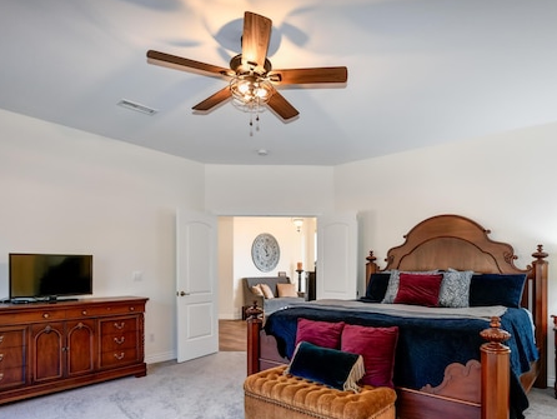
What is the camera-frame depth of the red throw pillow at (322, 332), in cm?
301.4
